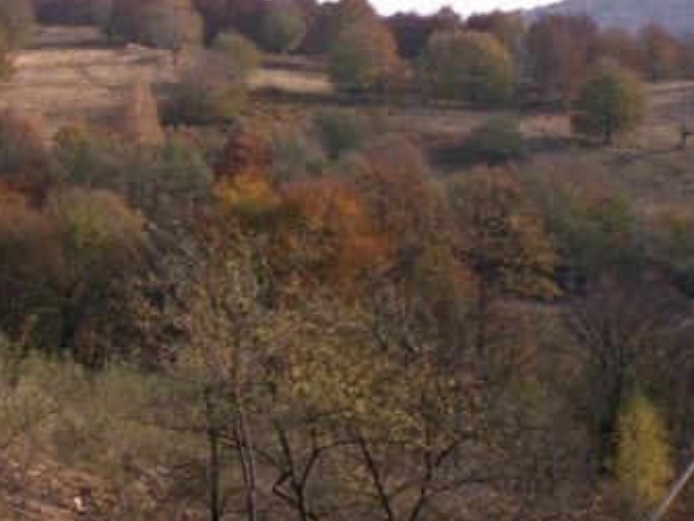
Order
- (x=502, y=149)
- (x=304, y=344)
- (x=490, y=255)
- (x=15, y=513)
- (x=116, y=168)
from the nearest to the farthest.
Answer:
(x=304, y=344)
(x=15, y=513)
(x=490, y=255)
(x=116, y=168)
(x=502, y=149)

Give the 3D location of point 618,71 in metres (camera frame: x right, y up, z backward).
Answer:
(16.56, 11.50, -75.00)

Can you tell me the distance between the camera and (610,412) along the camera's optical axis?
120 ft

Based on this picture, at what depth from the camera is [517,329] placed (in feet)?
121

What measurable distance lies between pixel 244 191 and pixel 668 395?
683 inches

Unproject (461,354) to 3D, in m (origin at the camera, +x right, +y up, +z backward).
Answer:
(1.45, -1.19, -15.39)

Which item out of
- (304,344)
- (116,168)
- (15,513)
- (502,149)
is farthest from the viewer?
(502,149)

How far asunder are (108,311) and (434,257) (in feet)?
35.7

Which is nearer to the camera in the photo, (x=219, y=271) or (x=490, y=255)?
(x=219, y=271)

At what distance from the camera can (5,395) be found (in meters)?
16.2

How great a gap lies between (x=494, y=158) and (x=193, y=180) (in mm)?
23070

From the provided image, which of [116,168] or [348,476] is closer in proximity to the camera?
[348,476]

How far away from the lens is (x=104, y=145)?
174 feet

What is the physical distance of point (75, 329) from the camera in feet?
125

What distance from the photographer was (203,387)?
12.9m

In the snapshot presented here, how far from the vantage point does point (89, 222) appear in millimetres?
40398

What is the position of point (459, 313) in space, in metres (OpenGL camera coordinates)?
(2.96, -1.39, -31.96)

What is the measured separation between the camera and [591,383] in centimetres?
3675

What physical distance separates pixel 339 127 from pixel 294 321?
5375 cm

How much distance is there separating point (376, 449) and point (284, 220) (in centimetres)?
2911

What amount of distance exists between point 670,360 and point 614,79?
3777 cm

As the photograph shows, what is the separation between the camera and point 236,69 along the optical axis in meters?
79.6

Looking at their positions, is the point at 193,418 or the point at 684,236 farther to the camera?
the point at 684,236
